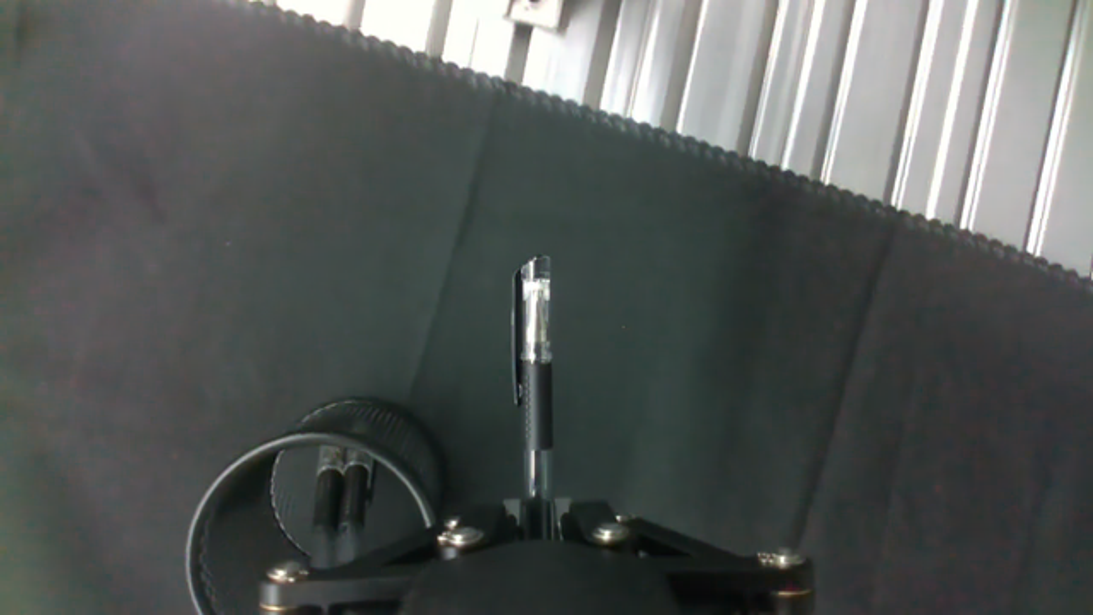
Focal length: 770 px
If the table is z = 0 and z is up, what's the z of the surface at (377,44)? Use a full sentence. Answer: The surface at (377,44) is 0 millimeters above the table.
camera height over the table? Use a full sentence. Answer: The lens's height over the table is 374 millimeters.
